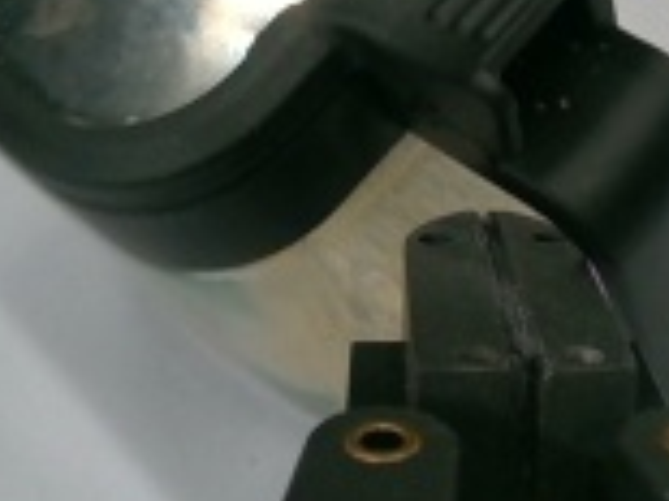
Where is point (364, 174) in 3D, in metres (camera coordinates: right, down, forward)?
(0.003, -0.007, 0.091)

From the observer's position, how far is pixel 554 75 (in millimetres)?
91

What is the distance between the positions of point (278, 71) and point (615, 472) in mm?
45

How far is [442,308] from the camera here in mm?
81

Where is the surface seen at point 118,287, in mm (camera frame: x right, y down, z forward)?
(-40, 7, 181)

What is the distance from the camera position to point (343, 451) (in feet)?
0.225

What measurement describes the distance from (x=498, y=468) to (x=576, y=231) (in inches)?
0.89

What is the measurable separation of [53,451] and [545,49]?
120 millimetres

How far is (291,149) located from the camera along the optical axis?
0.089 meters

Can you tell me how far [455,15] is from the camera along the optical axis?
0.266 feet

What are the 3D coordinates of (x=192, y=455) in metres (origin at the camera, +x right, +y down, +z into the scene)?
(-0.024, 0.035, 0.162)

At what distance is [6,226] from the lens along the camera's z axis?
0.195 metres

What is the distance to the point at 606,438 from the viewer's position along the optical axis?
73 mm

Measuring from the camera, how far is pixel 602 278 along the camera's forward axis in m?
0.083

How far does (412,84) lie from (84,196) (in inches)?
1.25

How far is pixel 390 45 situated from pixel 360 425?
3.3cm

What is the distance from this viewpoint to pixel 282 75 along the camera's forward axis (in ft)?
0.279
